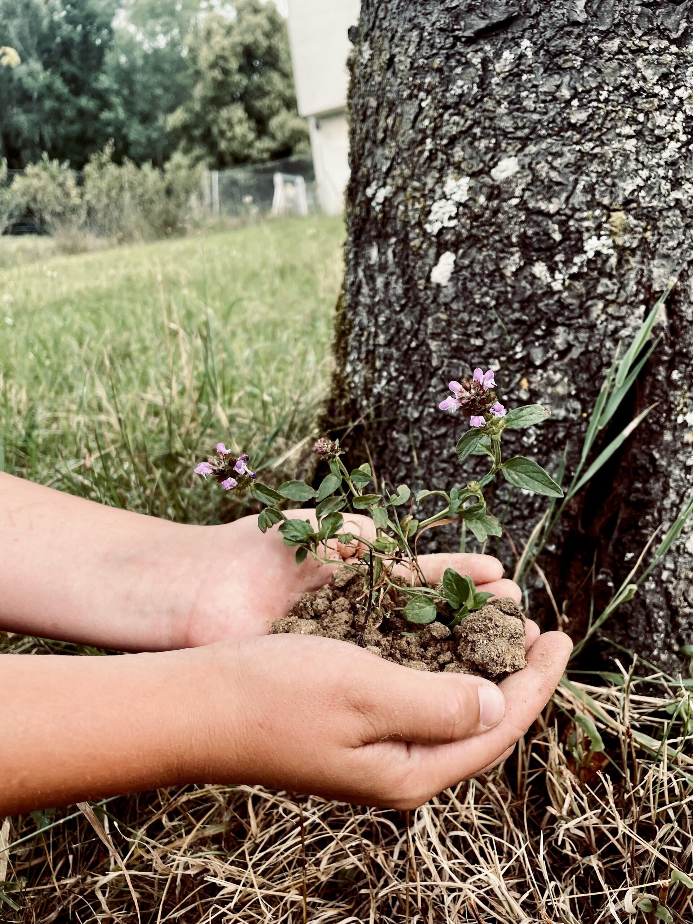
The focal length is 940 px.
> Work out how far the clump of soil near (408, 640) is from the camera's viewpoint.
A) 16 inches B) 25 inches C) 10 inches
A)
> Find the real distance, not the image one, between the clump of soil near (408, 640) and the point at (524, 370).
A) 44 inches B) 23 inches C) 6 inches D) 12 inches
C)
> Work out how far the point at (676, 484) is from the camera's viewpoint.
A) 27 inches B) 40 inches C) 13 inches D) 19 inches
D)
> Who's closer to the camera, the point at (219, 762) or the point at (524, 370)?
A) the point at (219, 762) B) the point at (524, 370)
A)
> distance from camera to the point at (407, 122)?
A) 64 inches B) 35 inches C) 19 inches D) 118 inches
C)
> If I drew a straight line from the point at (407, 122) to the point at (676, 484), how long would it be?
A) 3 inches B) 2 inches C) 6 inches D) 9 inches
D)
